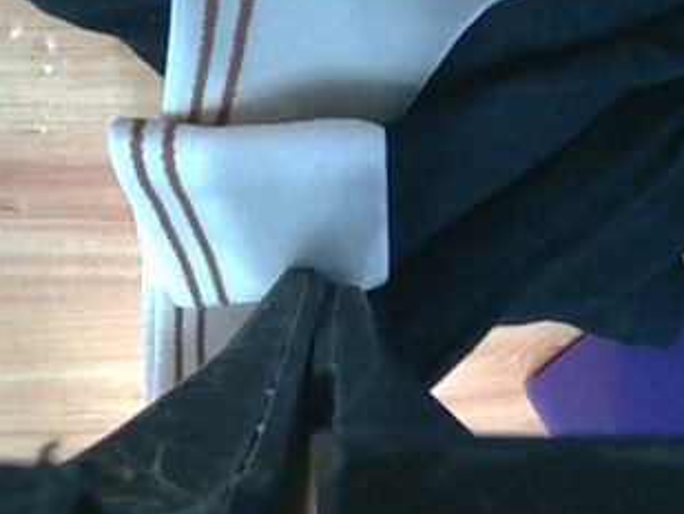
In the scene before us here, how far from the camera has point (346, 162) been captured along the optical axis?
0.122 metres

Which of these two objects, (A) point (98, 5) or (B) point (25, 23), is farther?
(B) point (25, 23)

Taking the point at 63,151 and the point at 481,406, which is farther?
the point at 481,406

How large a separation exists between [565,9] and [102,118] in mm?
91

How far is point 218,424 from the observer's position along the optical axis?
88 mm

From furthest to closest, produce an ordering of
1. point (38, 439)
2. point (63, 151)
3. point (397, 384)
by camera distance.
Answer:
point (38, 439), point (63, 151), point (397, 384)

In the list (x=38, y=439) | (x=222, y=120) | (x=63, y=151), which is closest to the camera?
(x=222, y=120)

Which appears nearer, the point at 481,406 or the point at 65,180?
the point at 65,180

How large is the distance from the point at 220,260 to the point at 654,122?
6.8 centimetres

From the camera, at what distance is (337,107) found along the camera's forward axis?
4.74 inches

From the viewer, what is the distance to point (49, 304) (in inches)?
7.63

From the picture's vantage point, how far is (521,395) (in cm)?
22.8

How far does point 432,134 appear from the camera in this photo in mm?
130

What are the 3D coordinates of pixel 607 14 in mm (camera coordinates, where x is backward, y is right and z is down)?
(-115, 33, -30)

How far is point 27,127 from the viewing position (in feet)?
0.556

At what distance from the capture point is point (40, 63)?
6.39 inches

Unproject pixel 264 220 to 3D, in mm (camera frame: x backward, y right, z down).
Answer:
(-127, -10, -5)

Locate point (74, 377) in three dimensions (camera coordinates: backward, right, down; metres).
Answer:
(-0.206, -0.057, 0.025)

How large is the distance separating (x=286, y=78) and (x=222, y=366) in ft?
0.115

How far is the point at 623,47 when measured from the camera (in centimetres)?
12.4

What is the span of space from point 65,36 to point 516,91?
0.080 metres

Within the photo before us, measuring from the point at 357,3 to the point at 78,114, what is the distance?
84 millimetres

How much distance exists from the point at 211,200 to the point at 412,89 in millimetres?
30
